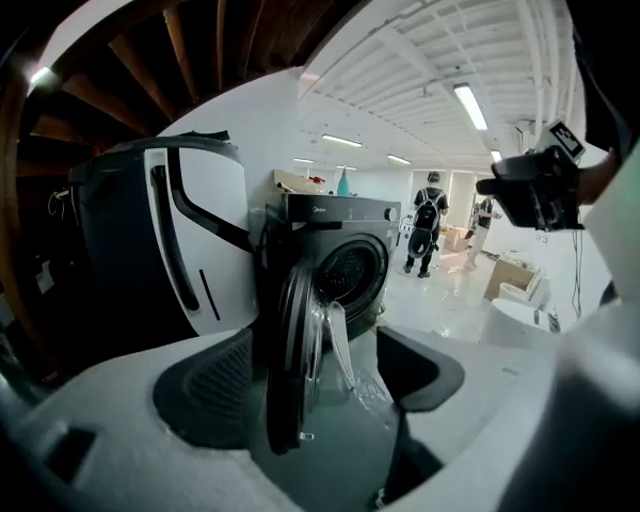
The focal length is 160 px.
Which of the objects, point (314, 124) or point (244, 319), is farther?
point (314, 124)

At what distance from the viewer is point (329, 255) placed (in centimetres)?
64.3

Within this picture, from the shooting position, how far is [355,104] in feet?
7.443

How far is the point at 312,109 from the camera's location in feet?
8.426

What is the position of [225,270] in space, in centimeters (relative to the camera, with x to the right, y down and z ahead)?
(-37.0, 5.9, 57.9)

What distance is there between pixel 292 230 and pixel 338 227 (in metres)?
0.178

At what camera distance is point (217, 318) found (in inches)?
23.27

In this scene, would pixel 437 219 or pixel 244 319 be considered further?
pixel 437 219

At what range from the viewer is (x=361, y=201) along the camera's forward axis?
61.5 centimetres

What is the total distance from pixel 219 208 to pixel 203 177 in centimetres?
12.1

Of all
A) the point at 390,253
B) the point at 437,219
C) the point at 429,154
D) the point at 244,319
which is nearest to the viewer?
the point at 244,319

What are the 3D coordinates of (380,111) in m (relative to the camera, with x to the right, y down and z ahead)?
(1.199, -2.836, 2.402)

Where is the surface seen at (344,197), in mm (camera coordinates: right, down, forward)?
(90, -217, 576)

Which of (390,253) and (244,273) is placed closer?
(244,273)

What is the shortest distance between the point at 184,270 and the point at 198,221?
0.180 m

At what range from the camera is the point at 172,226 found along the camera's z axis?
40.4 centimetres

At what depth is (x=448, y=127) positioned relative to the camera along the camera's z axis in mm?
2271

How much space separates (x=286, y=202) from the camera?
510mm

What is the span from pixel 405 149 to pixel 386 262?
5245mm

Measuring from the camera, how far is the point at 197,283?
507 mm

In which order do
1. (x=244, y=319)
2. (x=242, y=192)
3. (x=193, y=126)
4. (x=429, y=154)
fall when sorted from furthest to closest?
(x=429, y=154)
(x=193, y=126)
(x=244, y=319)
(x=242, y=192)

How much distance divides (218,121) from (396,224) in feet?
6.175

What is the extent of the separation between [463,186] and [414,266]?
153.80 inches
